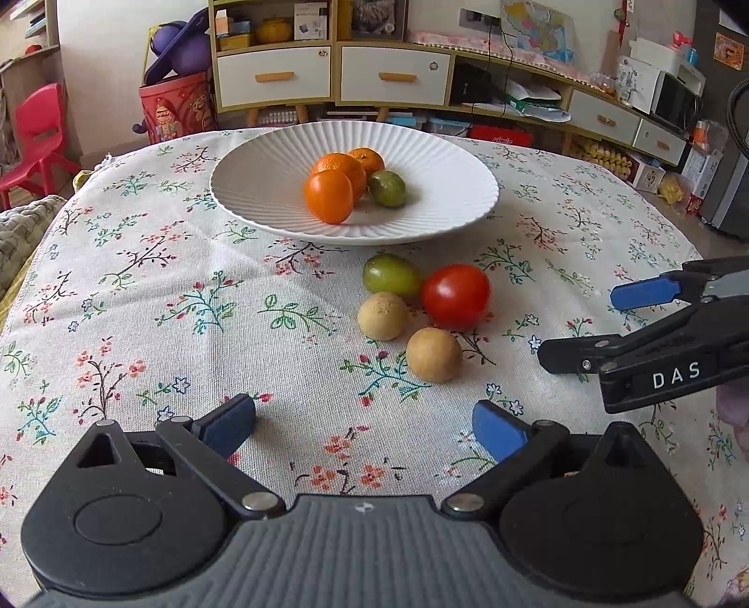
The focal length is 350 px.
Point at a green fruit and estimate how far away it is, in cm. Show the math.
Pixel: (387, 188)
Endpoints: (368, 189), (406, 189)
Apparent span = 406 − 368 = 38 px
Physical span ≈ 2.9 cm
Distance from the camera = focal length × physical span / apparent span = 350 × 2.9 / 38 = 26.7 cm
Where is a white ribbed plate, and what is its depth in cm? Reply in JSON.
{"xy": [262, 187], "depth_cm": 24.0}
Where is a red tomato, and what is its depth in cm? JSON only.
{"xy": [455, 296], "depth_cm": 17.3}
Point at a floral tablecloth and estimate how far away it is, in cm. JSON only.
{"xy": [187, 304], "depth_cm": 18.8}
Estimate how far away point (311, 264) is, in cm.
21.4
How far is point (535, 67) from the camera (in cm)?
92.7
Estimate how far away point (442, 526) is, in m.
0.054
